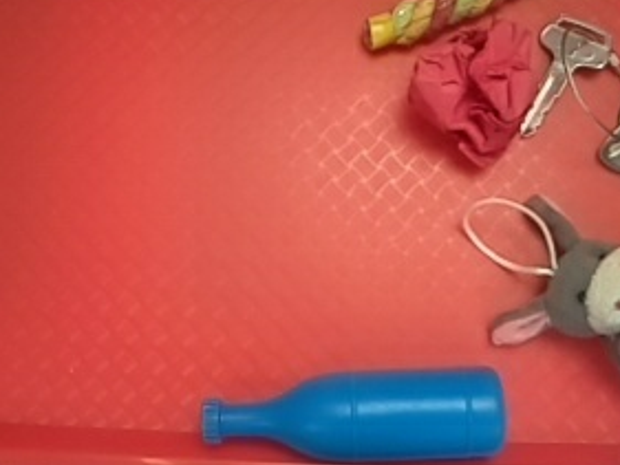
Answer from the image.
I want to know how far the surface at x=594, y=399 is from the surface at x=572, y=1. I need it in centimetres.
17 cm
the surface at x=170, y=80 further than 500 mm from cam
No
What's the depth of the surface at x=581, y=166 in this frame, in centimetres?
30 cm
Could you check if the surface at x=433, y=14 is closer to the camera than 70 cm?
Yes
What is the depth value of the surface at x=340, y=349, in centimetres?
30 cm
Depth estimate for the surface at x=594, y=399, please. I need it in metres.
0.29 m
